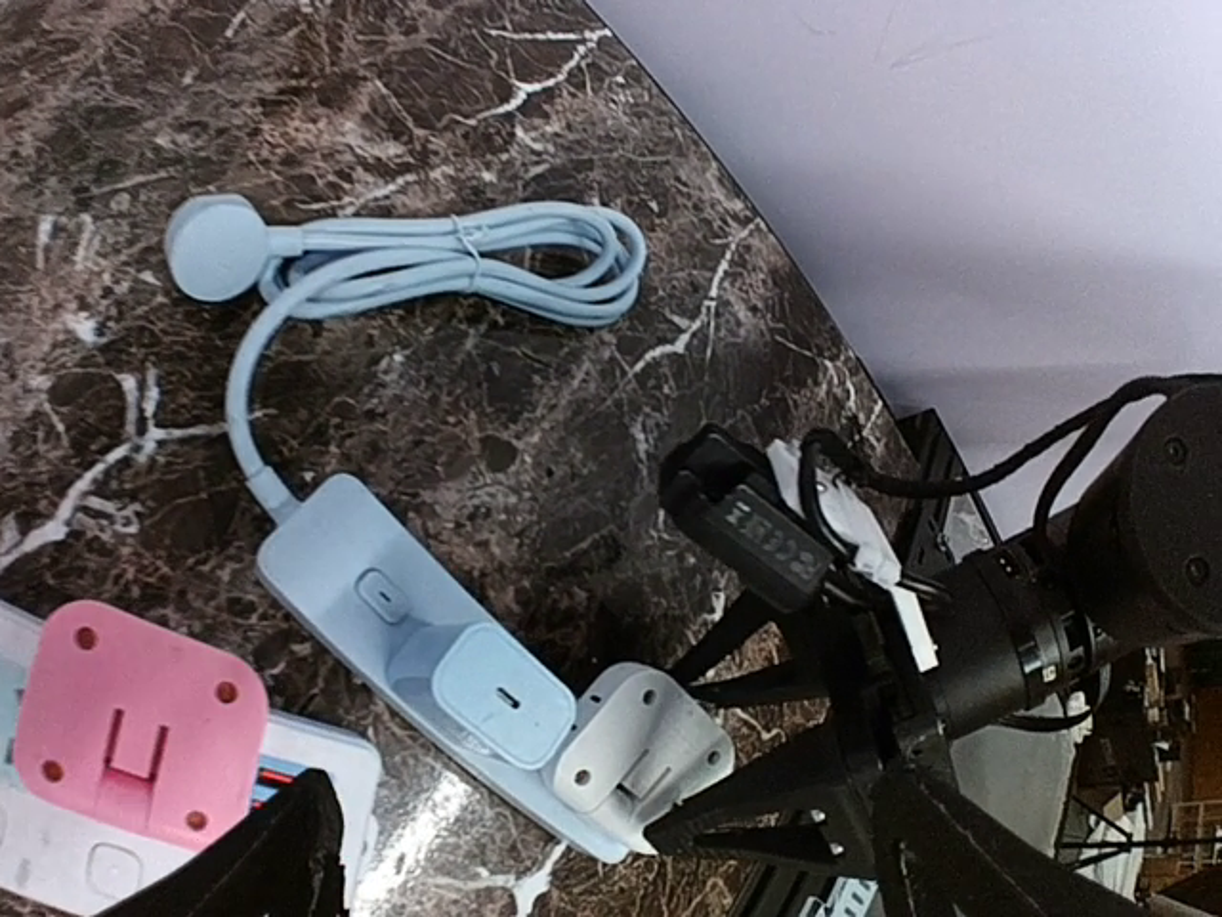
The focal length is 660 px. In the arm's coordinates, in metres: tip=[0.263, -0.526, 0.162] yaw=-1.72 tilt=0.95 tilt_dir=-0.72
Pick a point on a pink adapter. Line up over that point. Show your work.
Pink adapter: at (142, 721)
Where the gripper would land: (354, 732)
Error right in the picture ≈ -0.070 m
Error up in the picture ≈ 0.003 m
Picture right, in the arm's axes = (cos(yaw), sin(yaw)) = (cos(-1.72), sin(-1.72)) = (-0.149, -0.989)
Picture up, in the arm's axes = (-sin(yaw), cos(yaw)) = (0.989, -0.149)
Move = error right × picture right + error up × picture up = -0.070 × (-0.149, -0.989) + 0.003 × (0.989, -0.149) = (0.013, 0.069) m
Target = tip + move = (0.263, -0.526) + (0.013, 0.069) = (0.276, -0.457) m
Distance to move = √(0.013² + 0.069²) = 0.070 m
Lined up before moving (within 0.02 m)? 0.070 ≥ 0.02, so no
